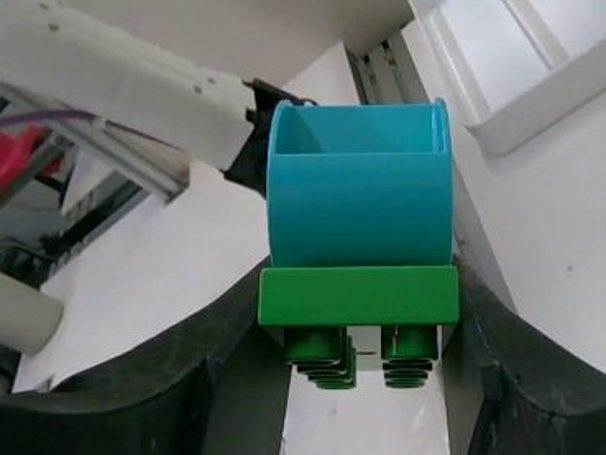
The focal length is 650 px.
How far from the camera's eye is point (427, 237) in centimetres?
10.8

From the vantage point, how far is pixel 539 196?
461 millimetres

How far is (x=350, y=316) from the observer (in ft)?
0.337

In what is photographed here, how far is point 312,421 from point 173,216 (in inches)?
16.97

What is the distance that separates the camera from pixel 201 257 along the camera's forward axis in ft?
2.483

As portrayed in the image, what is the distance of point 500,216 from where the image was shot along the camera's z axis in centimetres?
47.8

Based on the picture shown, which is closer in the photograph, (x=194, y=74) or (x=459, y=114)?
(x=194, y=74)

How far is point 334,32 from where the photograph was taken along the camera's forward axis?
0.782m

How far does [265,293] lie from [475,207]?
16.57 inches

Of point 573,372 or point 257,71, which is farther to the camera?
point 257,71

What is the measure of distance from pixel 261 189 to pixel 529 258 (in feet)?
0.693

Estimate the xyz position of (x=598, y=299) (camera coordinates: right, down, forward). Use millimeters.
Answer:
(185, 46, 387)

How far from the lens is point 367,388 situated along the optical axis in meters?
0.479

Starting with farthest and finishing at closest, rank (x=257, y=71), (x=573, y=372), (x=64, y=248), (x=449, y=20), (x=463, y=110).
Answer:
(x=64, y=248)
(x=257, y=71)
(x=449, y=20)
(x=463, y=110)
(x=573, y=372)

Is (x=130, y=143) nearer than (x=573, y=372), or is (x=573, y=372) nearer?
(x=573, y=372)

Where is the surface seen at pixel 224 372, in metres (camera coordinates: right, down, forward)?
(-0.010, 0.018, 0.086)

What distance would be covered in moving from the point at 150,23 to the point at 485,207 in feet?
1.555

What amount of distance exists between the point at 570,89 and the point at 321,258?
1.371 ft

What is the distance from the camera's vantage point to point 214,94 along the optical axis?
47.4cm

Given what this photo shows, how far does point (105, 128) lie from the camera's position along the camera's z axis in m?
0.839

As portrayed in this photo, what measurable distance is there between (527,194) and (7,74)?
0.366m

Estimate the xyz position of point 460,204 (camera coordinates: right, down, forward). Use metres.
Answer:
(0.129, -0.019, 0.515)

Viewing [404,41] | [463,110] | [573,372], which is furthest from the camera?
[404,41]
